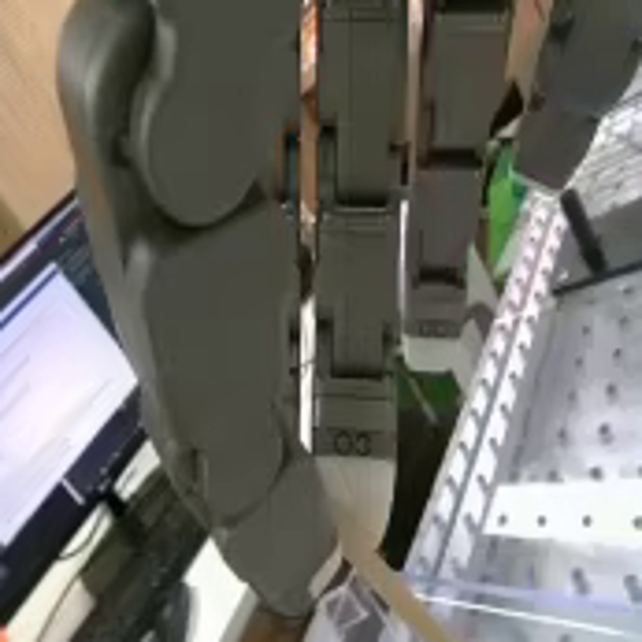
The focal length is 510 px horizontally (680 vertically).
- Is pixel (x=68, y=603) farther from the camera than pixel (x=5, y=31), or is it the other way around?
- Pixel (x=5, y=31) is more distant.
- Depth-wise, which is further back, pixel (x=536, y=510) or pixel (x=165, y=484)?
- The farther one is pixel (x=165, y=484).
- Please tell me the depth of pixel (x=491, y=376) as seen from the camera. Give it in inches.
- The camera is 15.5 in from pixel (x=491, y=376).
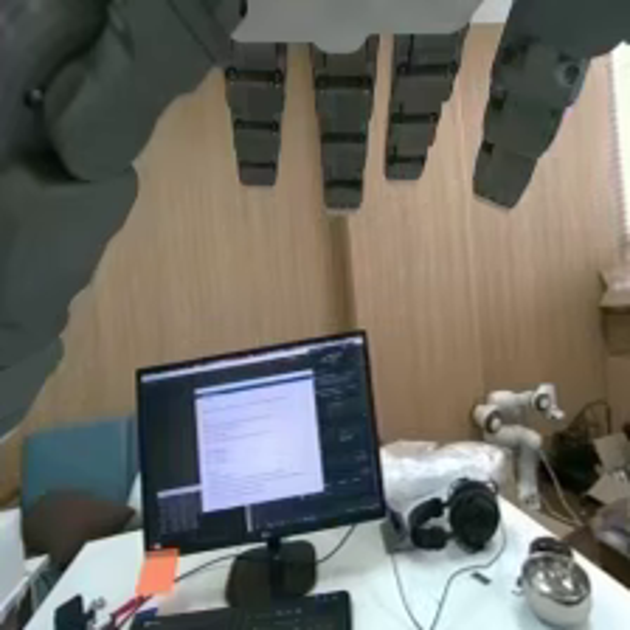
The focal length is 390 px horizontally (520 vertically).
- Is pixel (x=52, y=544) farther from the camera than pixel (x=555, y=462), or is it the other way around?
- Pixel (x=555, y=462) is more distant.
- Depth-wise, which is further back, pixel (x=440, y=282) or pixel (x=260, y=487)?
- The farther one is pixel (x=440, y=282).
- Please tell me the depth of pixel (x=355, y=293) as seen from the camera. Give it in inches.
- The camera is 98.6 in from pixel (x=355, y=293).
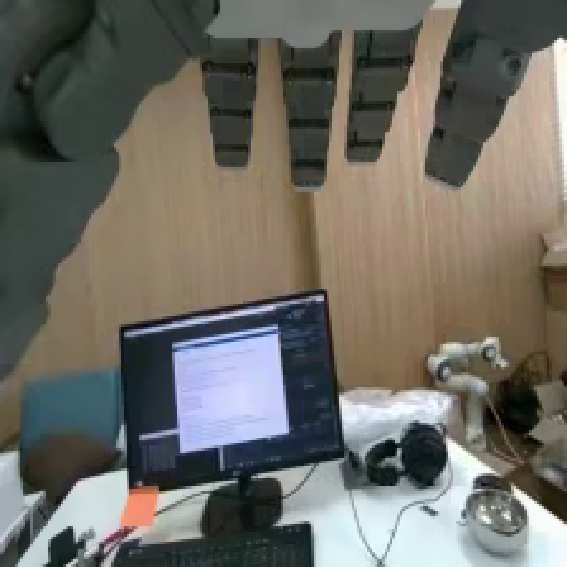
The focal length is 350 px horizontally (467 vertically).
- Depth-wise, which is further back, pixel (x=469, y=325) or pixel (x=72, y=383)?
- The farther one is pixel (x=469, y=325).
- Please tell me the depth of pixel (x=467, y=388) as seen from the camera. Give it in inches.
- The camera is 94.9 in from pixel (x=467, y=388).
